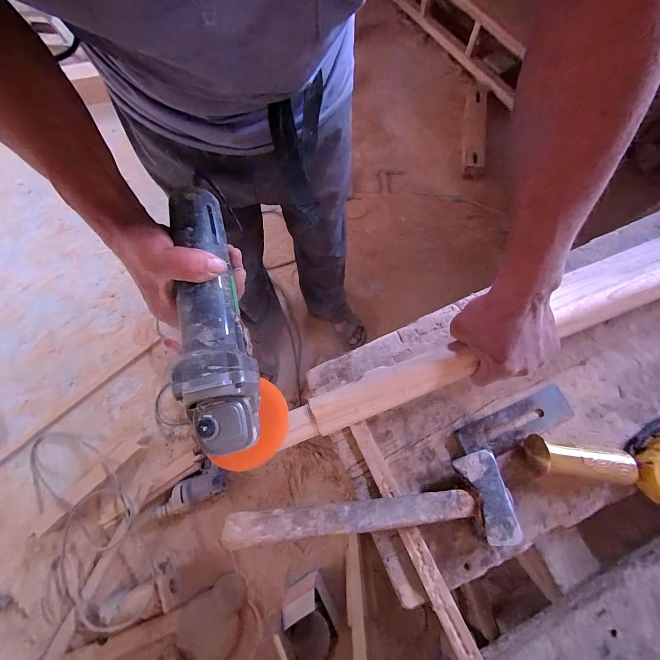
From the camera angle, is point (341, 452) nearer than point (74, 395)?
Yes

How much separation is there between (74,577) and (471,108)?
2.499 meters

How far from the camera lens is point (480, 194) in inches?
54.29

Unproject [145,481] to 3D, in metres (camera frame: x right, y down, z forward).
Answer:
(-0.588, 0.484, 0.951)

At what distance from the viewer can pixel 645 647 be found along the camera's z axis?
31.2cm

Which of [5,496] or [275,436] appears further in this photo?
[5,496]

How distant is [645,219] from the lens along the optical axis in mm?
522

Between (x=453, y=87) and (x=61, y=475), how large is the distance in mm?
2462

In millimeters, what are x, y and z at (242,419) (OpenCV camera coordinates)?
(-77, 79, 263)

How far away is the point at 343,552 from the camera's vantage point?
0.896 metres

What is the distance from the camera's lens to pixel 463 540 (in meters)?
0.342

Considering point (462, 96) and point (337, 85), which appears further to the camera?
point (462, 96)

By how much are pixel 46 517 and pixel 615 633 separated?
4.595 feet

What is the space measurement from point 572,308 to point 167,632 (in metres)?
1.283

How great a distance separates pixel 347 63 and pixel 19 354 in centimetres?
162.4

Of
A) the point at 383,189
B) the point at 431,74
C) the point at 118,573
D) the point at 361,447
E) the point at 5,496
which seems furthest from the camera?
the point at 431,74

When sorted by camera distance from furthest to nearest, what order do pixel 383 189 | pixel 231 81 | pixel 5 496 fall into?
pixel 383 189 > pixel 5 496 > pixel 231 81

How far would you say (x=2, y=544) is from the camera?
959 mm

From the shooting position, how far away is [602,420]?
1.277 feet

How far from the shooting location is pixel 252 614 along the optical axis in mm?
870

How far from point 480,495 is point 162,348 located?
3.981ft

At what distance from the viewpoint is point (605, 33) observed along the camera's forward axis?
0.192 m

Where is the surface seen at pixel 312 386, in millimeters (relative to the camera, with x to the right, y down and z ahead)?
(-25, 79, 417)
